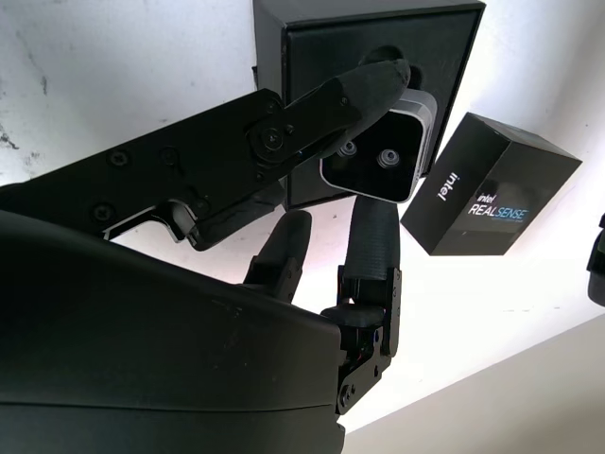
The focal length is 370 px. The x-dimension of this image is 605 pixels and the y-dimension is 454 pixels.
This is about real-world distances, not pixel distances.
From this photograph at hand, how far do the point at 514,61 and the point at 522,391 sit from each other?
35.16 inches

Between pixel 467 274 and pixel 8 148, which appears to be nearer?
pixel 8 148

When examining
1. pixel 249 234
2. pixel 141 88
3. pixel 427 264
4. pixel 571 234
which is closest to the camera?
pixel 141 88

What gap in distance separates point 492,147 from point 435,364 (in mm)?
420

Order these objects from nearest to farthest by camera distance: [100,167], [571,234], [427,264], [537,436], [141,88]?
[100,167]
[141,88]
[427,264]
[571,234]
[537,436]

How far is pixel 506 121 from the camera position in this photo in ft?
0.85

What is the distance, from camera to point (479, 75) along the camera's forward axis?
8.73 inches

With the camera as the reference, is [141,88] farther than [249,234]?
No

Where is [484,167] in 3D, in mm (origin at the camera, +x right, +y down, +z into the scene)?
(106, -37, 225)

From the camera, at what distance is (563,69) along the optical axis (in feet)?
0.81

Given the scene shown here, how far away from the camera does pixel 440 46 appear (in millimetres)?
154

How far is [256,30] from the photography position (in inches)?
5.98

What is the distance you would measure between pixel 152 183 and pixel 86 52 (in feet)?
0.34

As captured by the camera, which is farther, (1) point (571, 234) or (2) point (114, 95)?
(1) point (571, 234)

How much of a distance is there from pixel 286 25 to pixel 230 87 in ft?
0.18

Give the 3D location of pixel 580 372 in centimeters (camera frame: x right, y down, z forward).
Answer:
(64.0, 34.2, 87.2)

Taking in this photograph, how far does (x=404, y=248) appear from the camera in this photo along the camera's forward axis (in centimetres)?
31.3

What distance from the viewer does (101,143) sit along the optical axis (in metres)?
0.16

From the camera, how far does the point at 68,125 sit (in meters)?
0.15

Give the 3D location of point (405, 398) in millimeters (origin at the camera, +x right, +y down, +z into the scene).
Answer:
(155, 281, 608)

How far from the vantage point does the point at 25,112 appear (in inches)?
5.71

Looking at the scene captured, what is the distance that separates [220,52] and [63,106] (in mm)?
67

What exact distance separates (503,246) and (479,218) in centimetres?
6.0
